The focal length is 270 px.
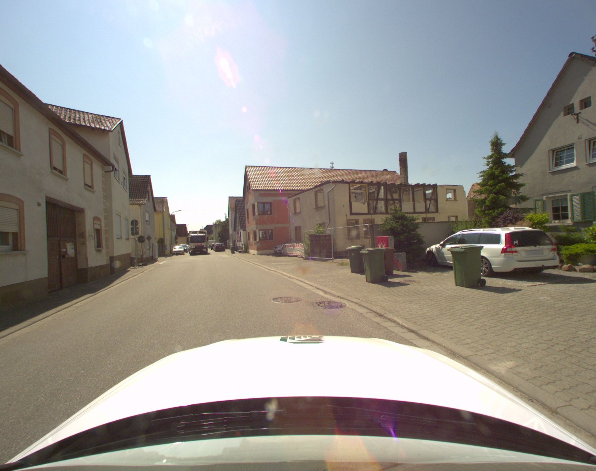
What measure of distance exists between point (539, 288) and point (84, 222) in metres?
16.1

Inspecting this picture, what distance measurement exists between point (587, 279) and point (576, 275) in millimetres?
700

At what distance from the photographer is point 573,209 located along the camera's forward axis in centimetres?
1176

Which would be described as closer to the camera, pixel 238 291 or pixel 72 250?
pixel 238 291

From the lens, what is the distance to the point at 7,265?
274 inches

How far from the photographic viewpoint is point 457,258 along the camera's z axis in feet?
23.6

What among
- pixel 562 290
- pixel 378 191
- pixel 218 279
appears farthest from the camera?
pixel 378 191

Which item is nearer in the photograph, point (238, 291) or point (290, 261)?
point (238, 291)

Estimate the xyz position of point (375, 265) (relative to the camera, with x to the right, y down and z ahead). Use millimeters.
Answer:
(2453, 926, 8459)

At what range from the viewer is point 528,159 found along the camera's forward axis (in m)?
13.5

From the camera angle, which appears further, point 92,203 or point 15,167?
point 92,203

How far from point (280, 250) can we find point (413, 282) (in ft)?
63.1

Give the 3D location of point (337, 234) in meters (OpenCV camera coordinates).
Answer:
(2.77, -0.08, 18.60)

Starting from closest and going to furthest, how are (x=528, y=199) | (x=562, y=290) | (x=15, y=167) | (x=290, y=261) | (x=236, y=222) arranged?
(x=562, y=290) → (x=15, y=167) → (x=528, y=199) → (x=290, y=261) → (x=236, y=222)

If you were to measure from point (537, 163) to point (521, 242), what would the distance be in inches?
328

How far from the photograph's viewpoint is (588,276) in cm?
735

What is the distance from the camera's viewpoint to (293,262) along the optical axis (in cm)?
1733

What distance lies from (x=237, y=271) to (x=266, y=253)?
1548 centimetres

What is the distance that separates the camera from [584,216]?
11.4 meters

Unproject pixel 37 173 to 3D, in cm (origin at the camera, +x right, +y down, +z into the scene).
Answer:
(-822, -193, 844)

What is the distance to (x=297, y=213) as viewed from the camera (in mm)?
23933

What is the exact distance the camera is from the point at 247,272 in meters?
13.0

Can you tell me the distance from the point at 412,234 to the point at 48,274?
43.1 ft
